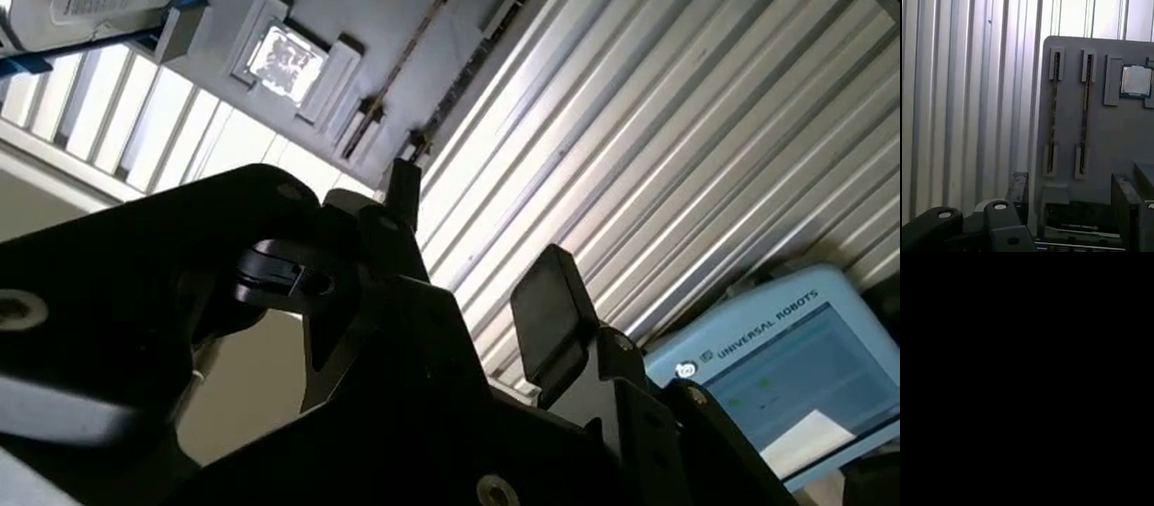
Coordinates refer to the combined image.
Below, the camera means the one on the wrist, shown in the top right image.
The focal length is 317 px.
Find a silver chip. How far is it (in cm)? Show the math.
Location: (1137, 81)
Opposite edges: (1134, 96), (1137, 65)
Size in the image = sqrt((1137 - 1134)^2 + (96 - 65)^2) = 31 px
Real size ≈ 3.4 cm
Distance from the camera = focal length * real size / size in the image = 317 * 3.4 / 31 = 34.8 cm
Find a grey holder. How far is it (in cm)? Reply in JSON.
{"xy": [1112, 145], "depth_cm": 37.2}
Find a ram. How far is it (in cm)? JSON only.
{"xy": [1084, 112], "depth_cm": 36.7}
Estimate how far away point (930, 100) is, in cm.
37.6
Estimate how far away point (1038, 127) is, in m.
0.37
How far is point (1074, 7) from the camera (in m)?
0.37
